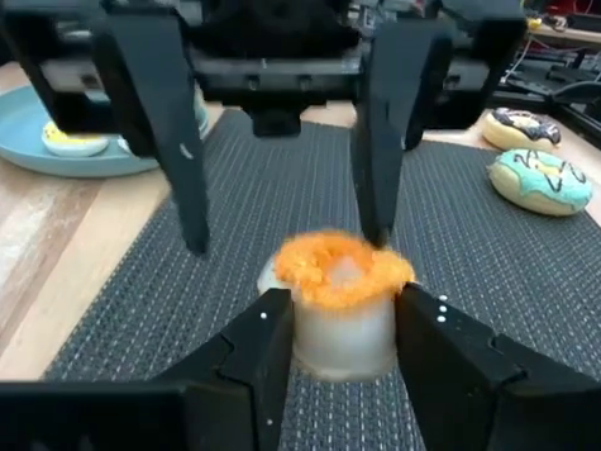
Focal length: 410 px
Operator: Compute the depth difference, the spot at <311, 27> minus the spot at <281, 403>. In inches, please.
Robot: Seen from the camera, the spot at <311, 27> lies further off than the spot at <281, 403> by about 2.4 inches.
Operator: From the camera, how far is the spot at <352, 193> in inches?
Robot: The distance from the camera to the spot at <352, 193> is 13.4 inches.
Operator: what is distance of the spot at <92, 202> to the camera
In inches, please.
Robot: Judging by eye, the spot at <92, 202> is 11.3 inches from the camera.
Operator: Find the depth of the spot at <411, 203>. In inches, please.
Robot: From where the picture was taken, the spot at <411, 203> is about 13.3 inches away.
